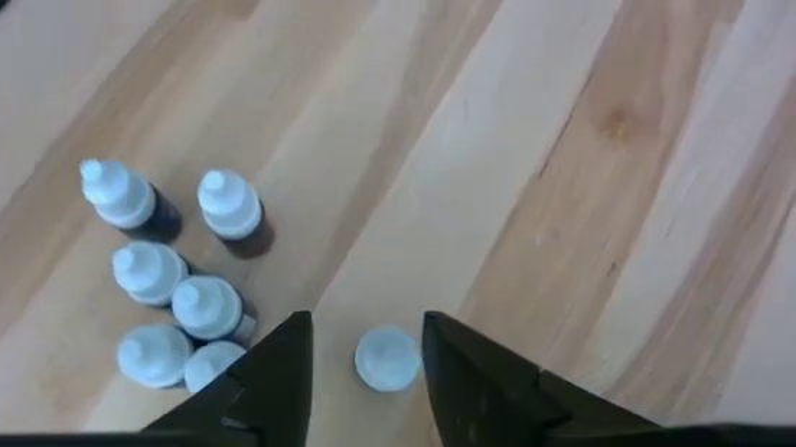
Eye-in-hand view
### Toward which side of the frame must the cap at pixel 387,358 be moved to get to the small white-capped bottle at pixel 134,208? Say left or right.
left

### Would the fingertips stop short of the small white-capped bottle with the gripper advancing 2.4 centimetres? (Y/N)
Y

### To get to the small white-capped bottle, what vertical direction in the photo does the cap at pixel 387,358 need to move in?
up

